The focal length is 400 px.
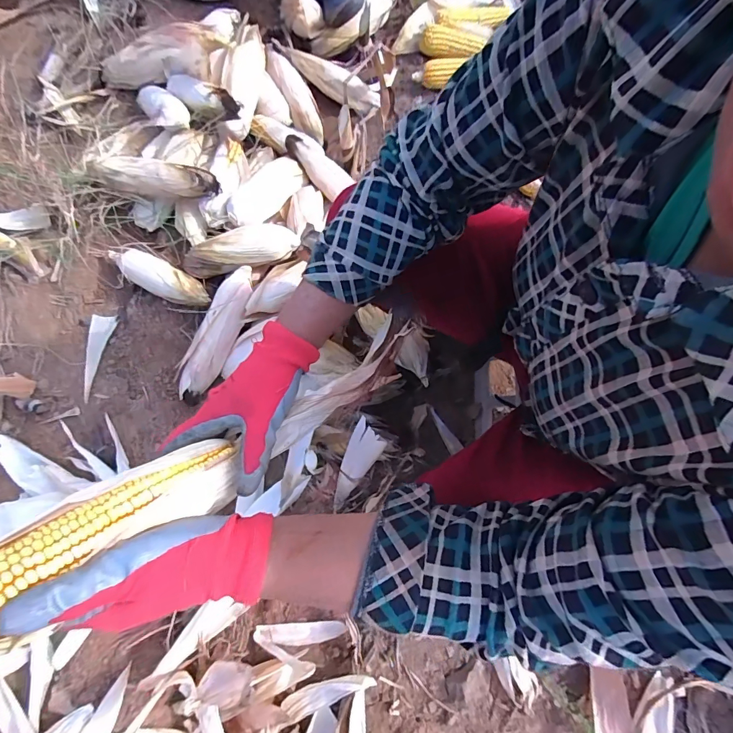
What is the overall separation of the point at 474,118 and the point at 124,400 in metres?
0.76

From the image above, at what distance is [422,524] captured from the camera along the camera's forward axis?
29.5 cm

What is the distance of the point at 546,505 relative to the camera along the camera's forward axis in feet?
0.95

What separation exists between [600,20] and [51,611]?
1.406 feet

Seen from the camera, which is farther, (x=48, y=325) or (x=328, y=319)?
(x=48, y=325)

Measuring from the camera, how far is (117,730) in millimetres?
636

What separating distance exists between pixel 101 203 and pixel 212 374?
0.42 m

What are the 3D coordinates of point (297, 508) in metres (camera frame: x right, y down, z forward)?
(-0.124, 0.254, 0.713)

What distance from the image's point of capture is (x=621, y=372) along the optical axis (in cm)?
24.8

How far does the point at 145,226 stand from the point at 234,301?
318mm

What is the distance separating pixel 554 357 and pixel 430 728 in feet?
2.23

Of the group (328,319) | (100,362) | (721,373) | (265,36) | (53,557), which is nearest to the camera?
(721,373)

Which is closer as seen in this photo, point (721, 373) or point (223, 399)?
point (721, 373)

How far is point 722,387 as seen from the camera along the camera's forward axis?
18.2cm

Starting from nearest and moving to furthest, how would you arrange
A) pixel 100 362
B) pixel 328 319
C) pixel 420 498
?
pixel 420 498
pixel 328 319
pixel 100 362

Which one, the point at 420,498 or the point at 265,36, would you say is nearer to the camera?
the point at 420,498

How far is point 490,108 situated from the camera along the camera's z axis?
281 mm

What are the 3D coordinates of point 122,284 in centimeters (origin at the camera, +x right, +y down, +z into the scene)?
(-47.7, -16.1, 77.7)

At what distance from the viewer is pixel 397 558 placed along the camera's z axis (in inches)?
10.88

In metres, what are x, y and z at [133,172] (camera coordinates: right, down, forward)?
(-0.438, -0.364, 0.745)

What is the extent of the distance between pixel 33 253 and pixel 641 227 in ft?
3.40

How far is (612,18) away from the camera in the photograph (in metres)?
0.20

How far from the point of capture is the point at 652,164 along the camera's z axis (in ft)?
0.68
